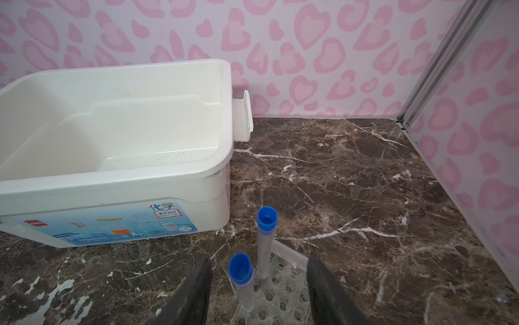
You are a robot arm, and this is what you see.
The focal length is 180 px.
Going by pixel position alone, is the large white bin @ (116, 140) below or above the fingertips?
above
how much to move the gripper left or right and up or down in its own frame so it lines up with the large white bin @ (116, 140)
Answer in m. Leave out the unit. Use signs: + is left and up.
[0.287, -0.041]
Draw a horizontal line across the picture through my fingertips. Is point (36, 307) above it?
no
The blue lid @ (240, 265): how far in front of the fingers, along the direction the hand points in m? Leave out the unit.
0.017
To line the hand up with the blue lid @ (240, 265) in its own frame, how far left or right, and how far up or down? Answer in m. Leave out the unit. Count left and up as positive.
[0.010, -0.023]
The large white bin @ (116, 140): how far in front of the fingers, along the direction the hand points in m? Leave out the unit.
0.295
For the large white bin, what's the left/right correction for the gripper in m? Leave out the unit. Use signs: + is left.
0.287
